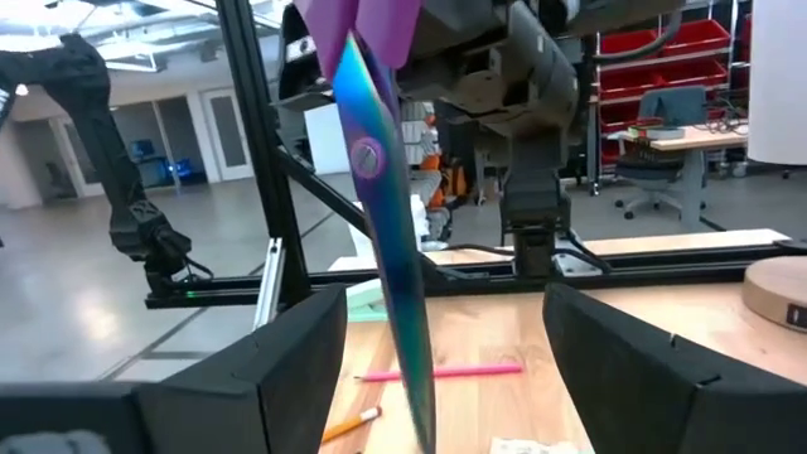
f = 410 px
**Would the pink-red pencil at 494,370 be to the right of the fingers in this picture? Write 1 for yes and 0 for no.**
1

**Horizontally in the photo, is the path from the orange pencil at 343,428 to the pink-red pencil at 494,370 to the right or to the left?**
right

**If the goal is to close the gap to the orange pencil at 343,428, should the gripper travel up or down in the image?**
down

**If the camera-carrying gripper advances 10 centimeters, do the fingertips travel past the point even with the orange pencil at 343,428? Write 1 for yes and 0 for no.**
0

